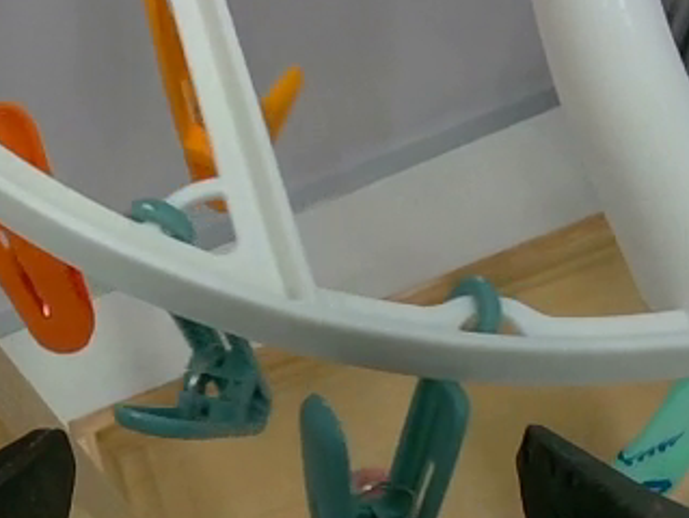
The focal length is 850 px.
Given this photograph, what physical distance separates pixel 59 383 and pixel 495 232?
367 mm

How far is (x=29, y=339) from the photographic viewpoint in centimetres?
66.3

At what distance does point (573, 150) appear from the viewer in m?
0.74

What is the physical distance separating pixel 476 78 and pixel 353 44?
0.14 metres

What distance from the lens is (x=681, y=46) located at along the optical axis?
808 mm

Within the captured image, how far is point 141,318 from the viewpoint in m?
0.67

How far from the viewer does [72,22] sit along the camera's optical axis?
0.54 metres

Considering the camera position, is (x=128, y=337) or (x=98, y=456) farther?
(x=128, y=337)

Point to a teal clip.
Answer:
(374, 503)

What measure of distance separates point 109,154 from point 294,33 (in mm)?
161

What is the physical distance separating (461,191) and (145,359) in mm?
295

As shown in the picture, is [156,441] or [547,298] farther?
[547,298]

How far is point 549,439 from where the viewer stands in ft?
0.44

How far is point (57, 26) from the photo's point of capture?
53.2 cm

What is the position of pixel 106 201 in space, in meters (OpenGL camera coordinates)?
(-0.187, 0.044, -0.657)

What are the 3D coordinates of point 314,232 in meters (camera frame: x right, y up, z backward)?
(-0.026, 0.021, -0.707)

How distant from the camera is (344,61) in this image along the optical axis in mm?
659

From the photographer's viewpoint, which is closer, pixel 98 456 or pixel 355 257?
pixel 98 456

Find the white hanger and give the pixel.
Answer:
(227, 285)
